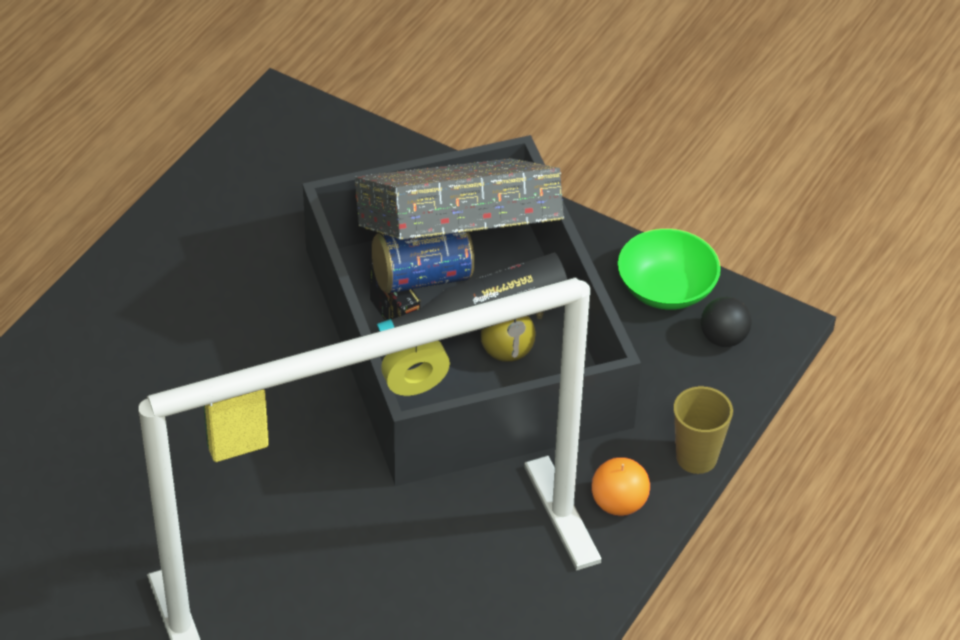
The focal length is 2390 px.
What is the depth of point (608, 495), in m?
2.748
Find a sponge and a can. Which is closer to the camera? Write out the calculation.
Sponge: pixel (236, 425), depth ≈ 244.5 cm
Can: pixel (422, 260), depth ≈ 288.1 cm
Comparison: 244.5 < 288.1
Closer: sponge
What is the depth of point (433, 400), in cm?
289.4
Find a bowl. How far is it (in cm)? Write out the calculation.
Location: (669, 268)
Edge pixels: (619, 269), (719, 269)
Apparent size = 719 - 619 = 100 px
Real size ≈ 12.6 cm
Depth = focal length · real size / apparent size = 2390 · 12.6 / 100 = 301.1 cm
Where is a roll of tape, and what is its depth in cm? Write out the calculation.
Location: (419, 375)
Edge pixels: (385, 378), (448, 361)
Apparent size = √((448 - 385)² + (378 - 361)²) = 65 px
Real size ≈ 6.9 cm
Depth = focal length · real size / apparent size = 2390 · 6.9 / 65 = 253.7 cm
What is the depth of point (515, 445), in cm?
282.5
